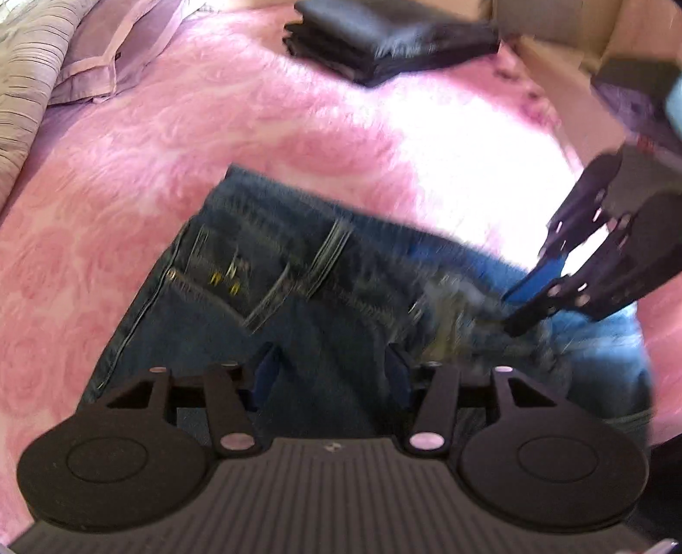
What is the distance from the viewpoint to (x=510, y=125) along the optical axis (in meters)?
0.359

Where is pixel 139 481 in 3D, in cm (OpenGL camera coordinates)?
(-3.7, -3.7, -4.1)

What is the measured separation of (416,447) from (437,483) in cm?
1.2

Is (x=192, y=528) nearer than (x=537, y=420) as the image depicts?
Yes

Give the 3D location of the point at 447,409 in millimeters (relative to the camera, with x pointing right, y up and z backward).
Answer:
(27, -33, -73)

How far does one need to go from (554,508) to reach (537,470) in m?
0.010

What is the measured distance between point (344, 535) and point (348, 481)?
0.041ft

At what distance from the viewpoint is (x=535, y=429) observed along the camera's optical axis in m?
0.057

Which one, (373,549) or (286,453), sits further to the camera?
(286,453)

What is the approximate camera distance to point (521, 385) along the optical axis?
8.4 centimetres

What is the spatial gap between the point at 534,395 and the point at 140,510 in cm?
10.0

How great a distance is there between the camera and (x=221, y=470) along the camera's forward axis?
1.97 inches

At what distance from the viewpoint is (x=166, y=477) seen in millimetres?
44

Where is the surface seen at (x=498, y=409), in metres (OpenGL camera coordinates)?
(0.041, -0.034, -0.071)

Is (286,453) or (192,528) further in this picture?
(286,453)

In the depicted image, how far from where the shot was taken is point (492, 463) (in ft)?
0.162

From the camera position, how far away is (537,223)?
276 millimetres

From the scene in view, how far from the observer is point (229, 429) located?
0.213ft

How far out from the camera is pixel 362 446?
0.060m

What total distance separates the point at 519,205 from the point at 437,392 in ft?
0.906

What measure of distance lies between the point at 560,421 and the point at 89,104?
0.712m
